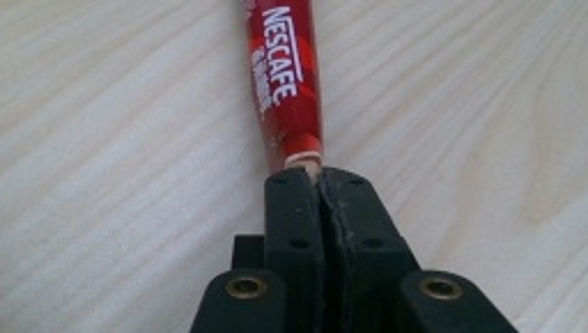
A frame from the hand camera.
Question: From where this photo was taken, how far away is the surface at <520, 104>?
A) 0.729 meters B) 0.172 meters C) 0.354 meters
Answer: B)

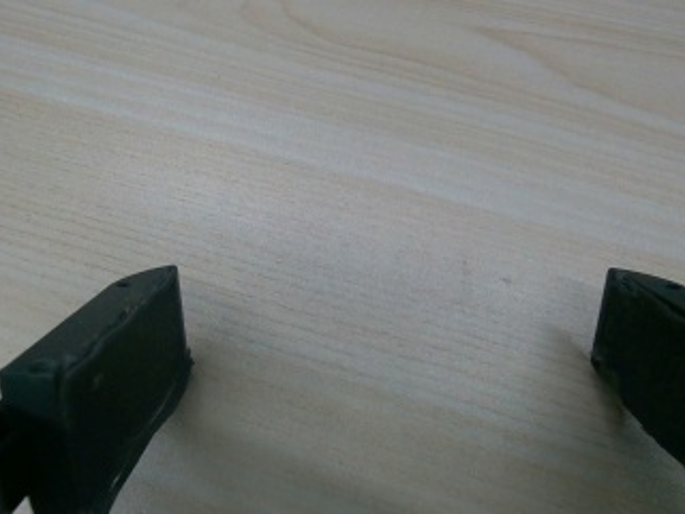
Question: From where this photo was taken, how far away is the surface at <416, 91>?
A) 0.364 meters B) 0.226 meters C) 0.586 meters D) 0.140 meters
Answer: D)

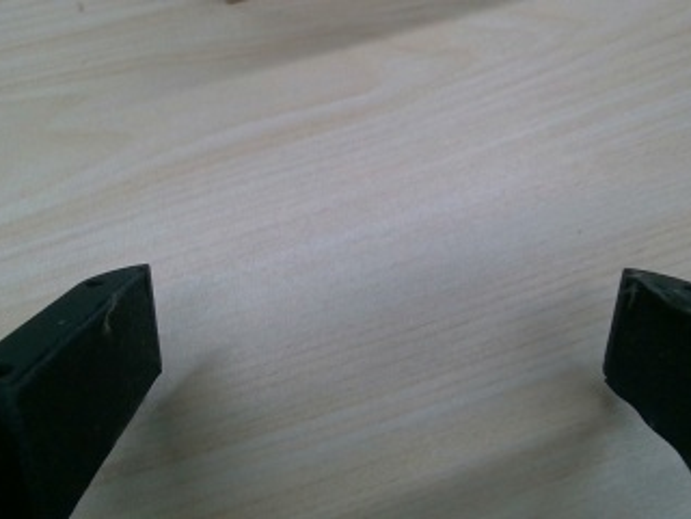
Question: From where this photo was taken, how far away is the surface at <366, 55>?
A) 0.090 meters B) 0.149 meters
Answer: B)

